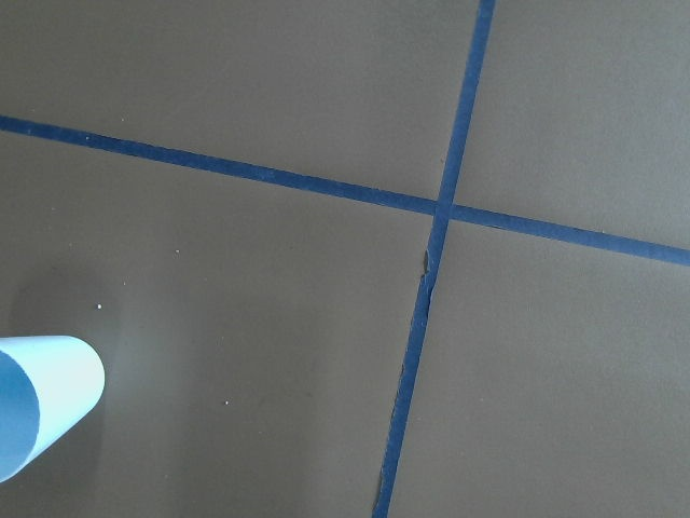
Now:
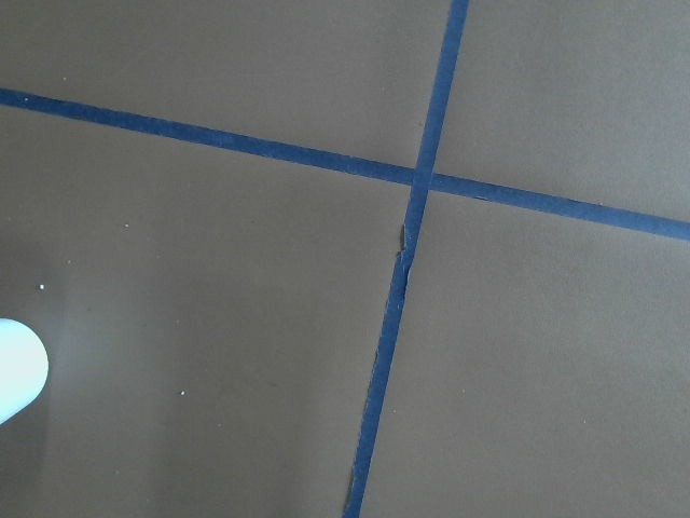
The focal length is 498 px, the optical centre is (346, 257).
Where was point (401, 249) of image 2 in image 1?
[425, 272]
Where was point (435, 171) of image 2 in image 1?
[454, 202]
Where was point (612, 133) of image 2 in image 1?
[613, 169]
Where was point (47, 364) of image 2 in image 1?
[104, 377]
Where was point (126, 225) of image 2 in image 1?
[177, 250]
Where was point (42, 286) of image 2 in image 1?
[100, 306]
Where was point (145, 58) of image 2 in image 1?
[195, 102]
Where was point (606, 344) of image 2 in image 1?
[609, 358]
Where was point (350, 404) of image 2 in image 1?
[379, 412]
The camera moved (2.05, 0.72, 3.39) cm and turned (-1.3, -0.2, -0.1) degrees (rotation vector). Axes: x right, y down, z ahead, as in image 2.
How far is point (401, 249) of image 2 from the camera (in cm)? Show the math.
Match in image 1: (425, 272)
Lens distortion: small
Corrected for the turn = (425, 272) rotated by (1.3, 0.2, 0.1) degrees = (427, 261)
Parallax in x = 427 - 401 = 26 px
Pixels from centre = 427 - 346 = 81 px
Depth = (focal length * move right - pixels from centre * move ahead) / parallax = (498 * 2.05 - 81 * 3.39) / 26 = (1020.9 - 274.59) / 26 = 746.31 / 26 = 28.7 cm
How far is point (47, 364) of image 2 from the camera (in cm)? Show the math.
Match in image 1: (104, 377)
Lens distortion: small
Corrected for the turn = (104, 377) rotated by (1.3, 0.2, 0.1) degrees = (107, 364)
Parallax in x = 107 - 47 = 60 px
Pixels from centre = 107 - 346 = -239 px
Depth = (focal length * move right - pixels from centre * move ahead) / parallax = (498 * 2.05 - (-239) * 3.39) / 60 = (1020.9 - (-810.21)) / 60 = 1831.11 / 60 = 30.5 cm
